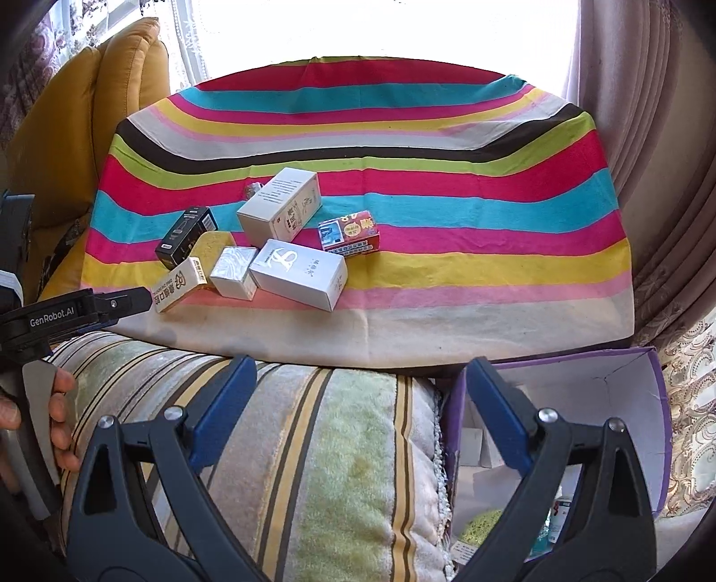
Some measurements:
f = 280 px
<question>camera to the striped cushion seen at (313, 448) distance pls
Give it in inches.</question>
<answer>5.2 inches</answer>
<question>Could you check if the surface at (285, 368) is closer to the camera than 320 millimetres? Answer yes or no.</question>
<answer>Yes</answer>
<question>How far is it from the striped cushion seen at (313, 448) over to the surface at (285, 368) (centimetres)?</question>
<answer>8.4 centimetres</answer>
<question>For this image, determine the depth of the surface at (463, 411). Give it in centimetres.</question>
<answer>19.3 centimetres</answer>
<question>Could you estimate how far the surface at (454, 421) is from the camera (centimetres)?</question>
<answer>19.2 centimetres</answer>
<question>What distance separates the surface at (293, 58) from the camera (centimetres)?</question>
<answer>49.7 centimetres</answer>
